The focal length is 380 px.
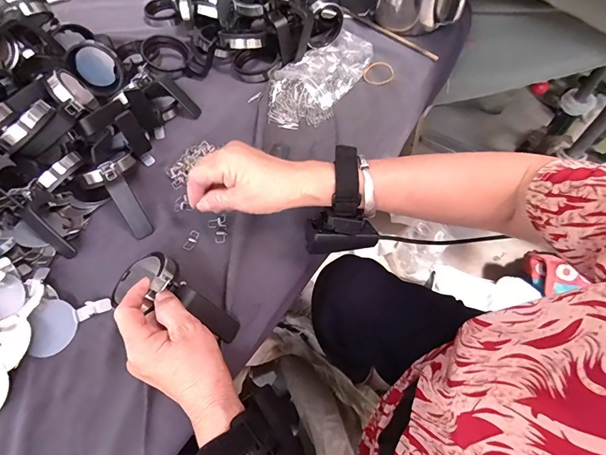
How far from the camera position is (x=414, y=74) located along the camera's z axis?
584 millimetres

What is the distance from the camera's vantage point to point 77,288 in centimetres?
41.8

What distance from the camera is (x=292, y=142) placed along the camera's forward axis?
1.702 ft

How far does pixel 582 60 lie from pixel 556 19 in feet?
0.304

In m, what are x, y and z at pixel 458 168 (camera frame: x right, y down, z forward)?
(0.145, -0.055, 0.351)

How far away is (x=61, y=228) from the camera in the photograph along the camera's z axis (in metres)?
0.452

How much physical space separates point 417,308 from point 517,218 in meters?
0.196

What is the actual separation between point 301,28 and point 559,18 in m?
0.454

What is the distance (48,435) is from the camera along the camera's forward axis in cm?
34.0

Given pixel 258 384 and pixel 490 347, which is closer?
pixel 490 347

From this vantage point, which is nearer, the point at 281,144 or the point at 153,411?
the point at 153,411

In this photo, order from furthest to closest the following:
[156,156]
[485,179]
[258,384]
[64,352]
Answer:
[258,384], [156,156], [64,352], [485,179]

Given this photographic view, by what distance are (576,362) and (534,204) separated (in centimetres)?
14.3

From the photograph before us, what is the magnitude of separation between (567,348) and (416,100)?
0.440 m

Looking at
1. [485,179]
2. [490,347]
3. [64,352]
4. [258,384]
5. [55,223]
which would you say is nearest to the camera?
[490,347]

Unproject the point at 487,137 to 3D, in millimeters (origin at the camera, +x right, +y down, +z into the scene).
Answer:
(595, -290, 1223)

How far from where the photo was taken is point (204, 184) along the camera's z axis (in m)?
0.366

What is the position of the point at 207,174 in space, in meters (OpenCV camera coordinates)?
(-0.091, -0.050, 0.357)

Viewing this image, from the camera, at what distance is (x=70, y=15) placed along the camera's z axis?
2.343 ft

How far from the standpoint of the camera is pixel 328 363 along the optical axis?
2.198 ft

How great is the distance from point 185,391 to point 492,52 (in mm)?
794

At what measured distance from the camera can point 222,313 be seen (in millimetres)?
375

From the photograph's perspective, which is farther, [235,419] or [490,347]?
[235,419]
